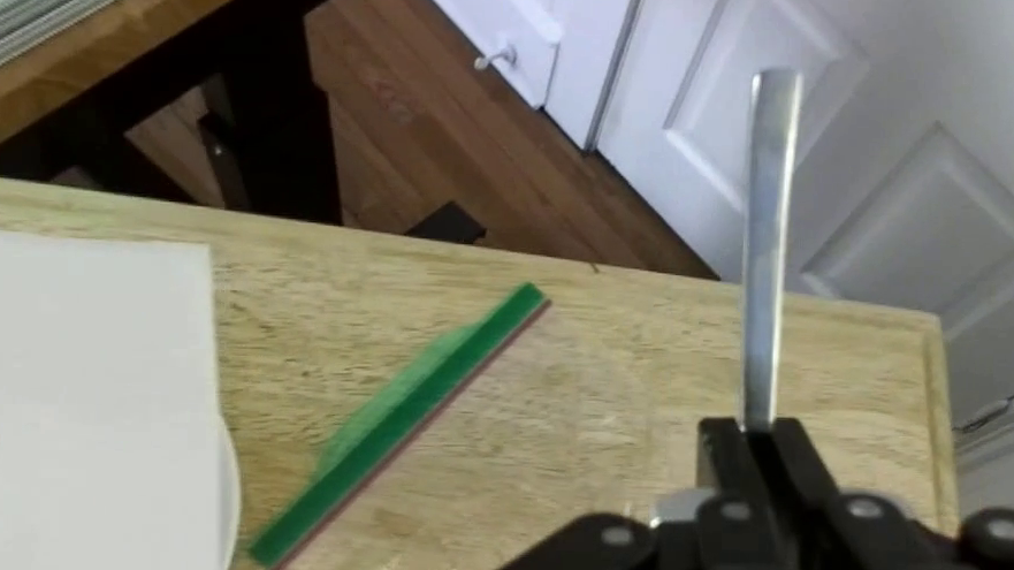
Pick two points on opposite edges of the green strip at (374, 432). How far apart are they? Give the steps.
Physical size ~ 16.4 cm
Endpoints: (251, 555), (523, 285)
Size in the image = sqrt((523 - 251)**2 + (555 - 285)**2) = 383 px
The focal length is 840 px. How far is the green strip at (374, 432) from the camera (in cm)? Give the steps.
Depth = focal length * physical size / size in the image = 840 * 16.4 / 383 = 36.0 cm
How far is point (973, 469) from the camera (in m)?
0.947
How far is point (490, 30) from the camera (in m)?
1.553
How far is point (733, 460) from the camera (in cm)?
14.9
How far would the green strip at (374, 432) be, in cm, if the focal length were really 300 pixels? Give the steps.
Depth = focal length * physical size / size in the image = 300 * 16.4 / 383 = 12.8 cm
